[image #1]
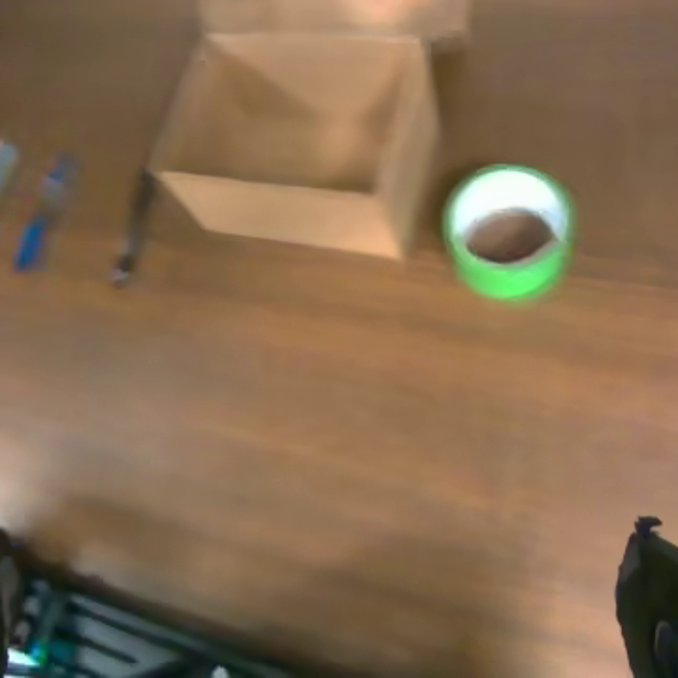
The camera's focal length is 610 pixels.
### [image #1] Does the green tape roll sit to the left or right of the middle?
right

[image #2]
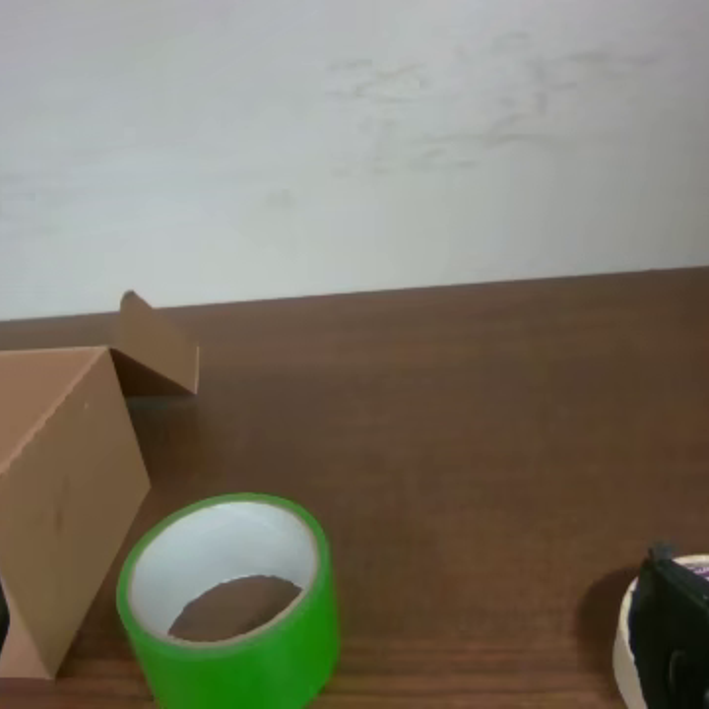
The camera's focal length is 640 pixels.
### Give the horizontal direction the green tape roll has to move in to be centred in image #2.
right

